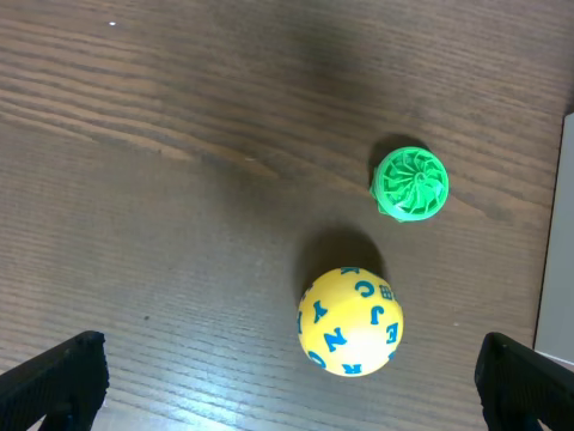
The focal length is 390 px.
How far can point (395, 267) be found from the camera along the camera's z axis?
0.939 ft

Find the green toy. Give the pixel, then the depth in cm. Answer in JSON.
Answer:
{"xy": [411, 184], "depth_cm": 26.3}

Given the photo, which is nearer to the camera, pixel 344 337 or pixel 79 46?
pixel 344 337

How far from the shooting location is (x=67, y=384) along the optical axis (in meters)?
0.080

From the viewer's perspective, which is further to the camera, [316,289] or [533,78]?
[533,78]

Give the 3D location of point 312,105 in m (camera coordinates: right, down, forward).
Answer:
(0.020, -0.084, 0.297)

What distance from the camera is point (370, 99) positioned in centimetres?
30.0

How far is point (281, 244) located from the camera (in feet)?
0.929

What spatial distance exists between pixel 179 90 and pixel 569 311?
1.036ft

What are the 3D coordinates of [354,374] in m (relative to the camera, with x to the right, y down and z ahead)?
(0.040, 0.093, 0.227)

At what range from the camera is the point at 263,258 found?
28.1 cm

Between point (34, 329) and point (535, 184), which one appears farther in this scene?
point (535, 184)

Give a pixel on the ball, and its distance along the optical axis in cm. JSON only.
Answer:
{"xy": [352, 322], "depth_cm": 21.7}

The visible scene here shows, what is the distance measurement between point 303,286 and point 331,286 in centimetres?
5.3

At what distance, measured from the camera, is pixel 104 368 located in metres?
0.096

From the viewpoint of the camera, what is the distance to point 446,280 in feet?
0.942

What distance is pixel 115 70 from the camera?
29.2 cm

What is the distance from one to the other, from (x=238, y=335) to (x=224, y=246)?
0.211ft

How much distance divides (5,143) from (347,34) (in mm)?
270
